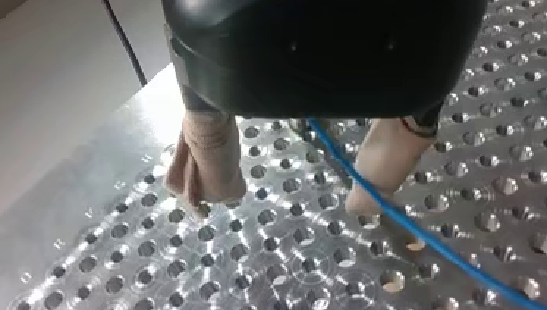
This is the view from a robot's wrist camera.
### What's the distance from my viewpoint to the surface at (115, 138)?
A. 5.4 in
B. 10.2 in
B

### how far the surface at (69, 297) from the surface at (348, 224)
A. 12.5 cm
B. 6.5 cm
A

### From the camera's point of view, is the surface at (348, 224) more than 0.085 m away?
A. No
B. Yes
B

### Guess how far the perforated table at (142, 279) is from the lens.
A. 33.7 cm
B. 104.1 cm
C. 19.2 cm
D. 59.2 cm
C

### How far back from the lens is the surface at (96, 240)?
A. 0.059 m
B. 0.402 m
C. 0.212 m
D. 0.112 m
C

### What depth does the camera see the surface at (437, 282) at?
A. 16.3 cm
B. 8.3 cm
A

